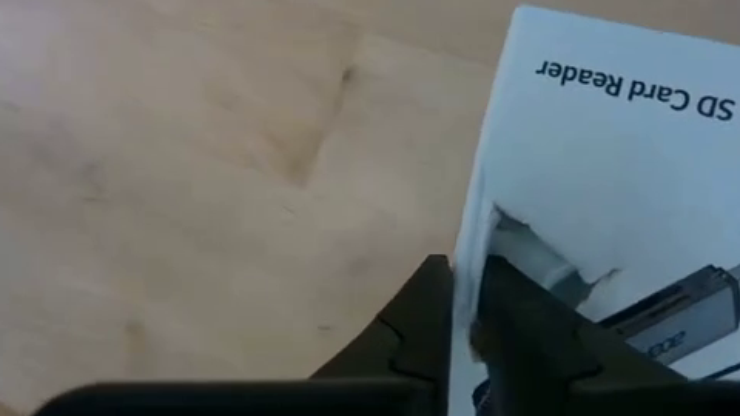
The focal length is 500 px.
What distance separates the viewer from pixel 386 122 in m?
0.083

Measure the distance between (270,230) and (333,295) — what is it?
16 millimetres

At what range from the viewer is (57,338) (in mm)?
101

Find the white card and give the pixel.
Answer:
(694,248)

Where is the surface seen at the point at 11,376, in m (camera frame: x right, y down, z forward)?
(-0.068, 0.032, 0.103)

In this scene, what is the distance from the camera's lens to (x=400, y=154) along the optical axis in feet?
0.271

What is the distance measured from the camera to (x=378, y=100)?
0.271 ft

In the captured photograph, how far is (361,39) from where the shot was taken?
82mm

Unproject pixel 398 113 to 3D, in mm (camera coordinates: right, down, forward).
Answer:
(5, -16, 82)

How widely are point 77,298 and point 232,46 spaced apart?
55 mm

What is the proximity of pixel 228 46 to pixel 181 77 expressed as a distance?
0.035ft

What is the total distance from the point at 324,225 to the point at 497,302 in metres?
0.032

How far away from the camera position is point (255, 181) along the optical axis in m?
0.088

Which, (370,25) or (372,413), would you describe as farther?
(370,25)

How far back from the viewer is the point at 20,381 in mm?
103

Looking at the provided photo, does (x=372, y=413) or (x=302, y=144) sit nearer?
(x=372, y=413)

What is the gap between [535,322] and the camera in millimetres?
72

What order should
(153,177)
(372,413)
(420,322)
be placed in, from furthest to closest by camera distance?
(153,177), (420,322), (372,413)
